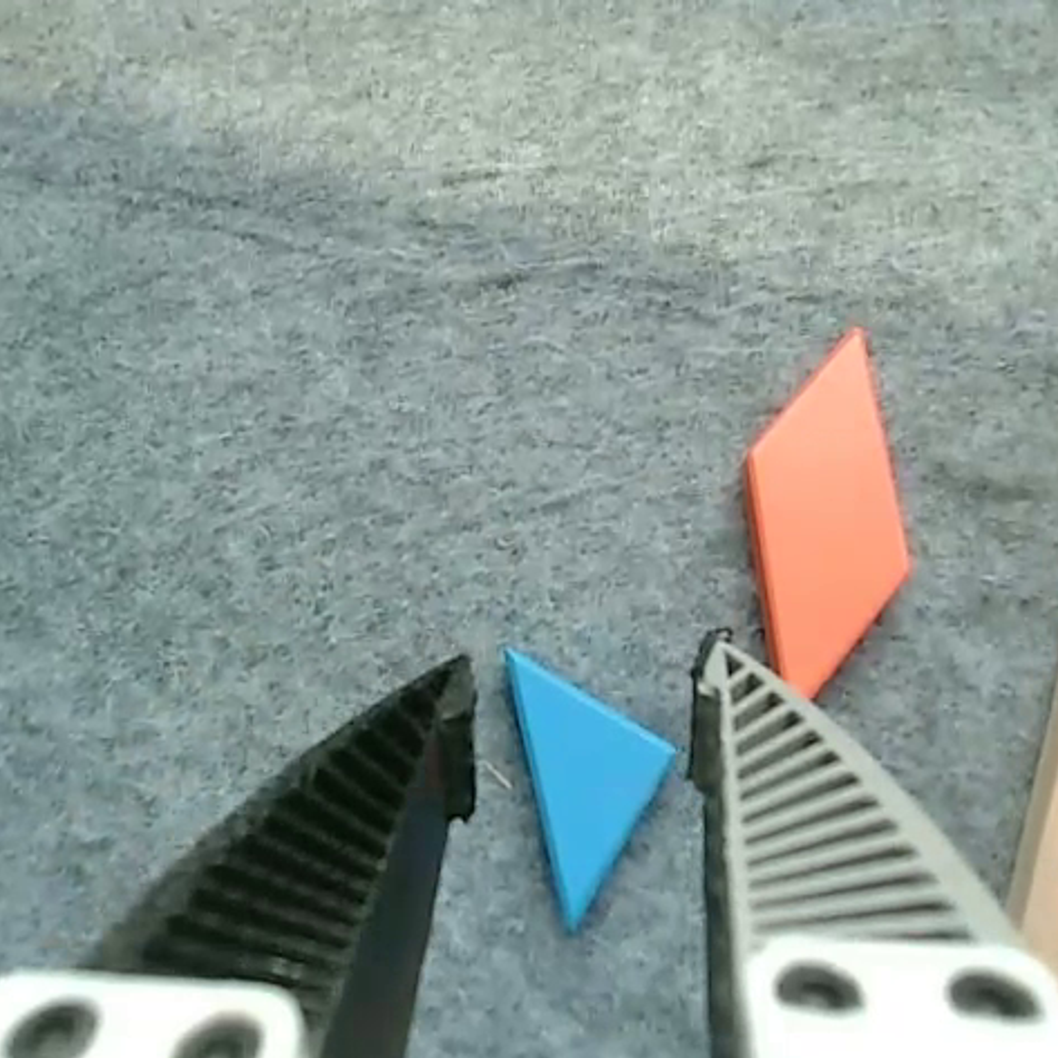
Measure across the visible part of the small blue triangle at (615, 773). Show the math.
True size ≈ 2.4 cm
Edge pixels: (532, 792), (674, 760)
Size in pixels = √((674 - 532)² + (792 - 760)²) = 146 px
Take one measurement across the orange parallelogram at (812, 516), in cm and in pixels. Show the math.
True size ≈ 2.7 cm
Edge pixels: (748, 529), (900, 500)
Size in pixels = √((900 - 748)² + (529 - 500)²) = 155 px
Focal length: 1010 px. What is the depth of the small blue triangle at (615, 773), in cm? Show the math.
Depth = focal length × true size / size in pixels = 1010 × 2.4 / 146 = 16.6 cm
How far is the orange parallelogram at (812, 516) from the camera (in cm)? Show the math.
Depth = focal length × true size / size in pixels = 1010 × 2.7 / 155 = 17.6 cm
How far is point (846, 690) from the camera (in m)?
0.178
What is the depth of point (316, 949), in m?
0.084
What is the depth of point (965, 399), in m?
0.193
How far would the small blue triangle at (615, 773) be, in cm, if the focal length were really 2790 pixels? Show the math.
Depth = focal length × true size / size in pixels = 2790 × 2.4 / 146 = 45.9 cm
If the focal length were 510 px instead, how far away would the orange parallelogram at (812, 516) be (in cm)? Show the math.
Depth = focal length × true size / size in pixels = 510 × 2.7 / 155 = 8.9 cm
